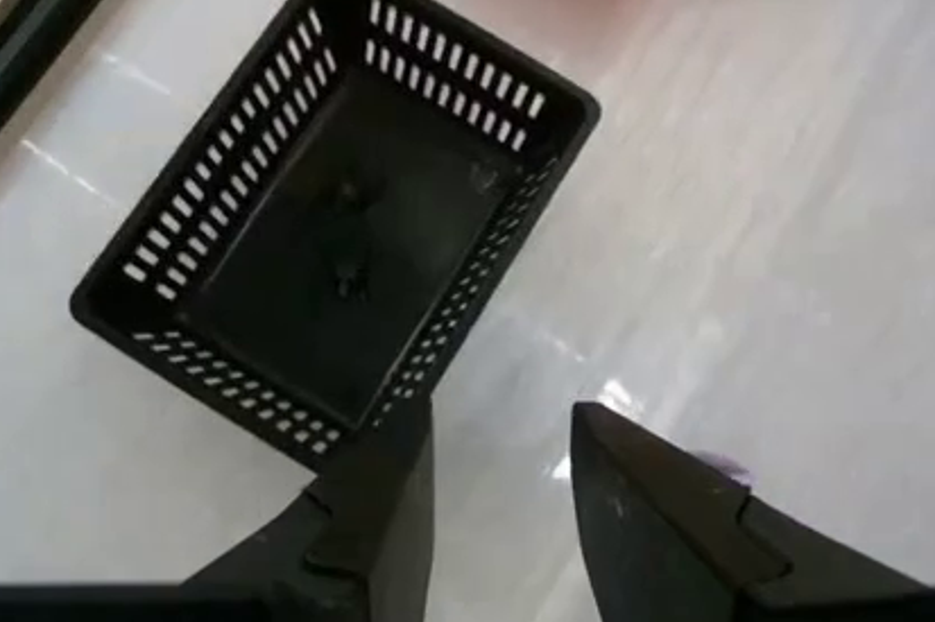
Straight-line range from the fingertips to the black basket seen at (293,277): 19.1cm.
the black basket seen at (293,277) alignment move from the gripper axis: Left by 6.8cm, then down by 3.2cm.
